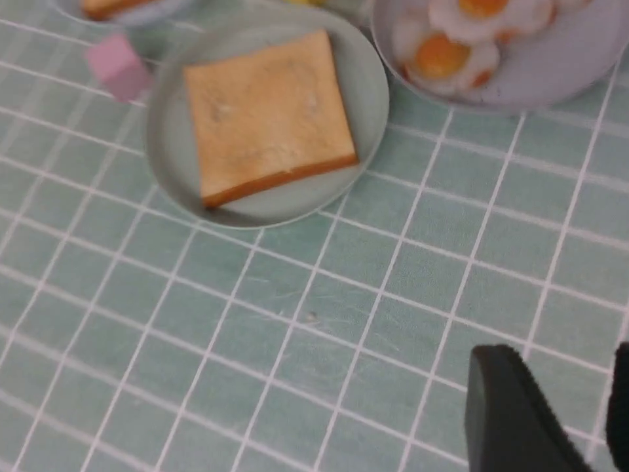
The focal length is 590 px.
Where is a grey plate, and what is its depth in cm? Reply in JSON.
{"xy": [266, 27], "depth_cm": 51.0}
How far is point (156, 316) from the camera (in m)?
0.43
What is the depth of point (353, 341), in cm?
39.7
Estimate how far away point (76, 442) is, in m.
0.42
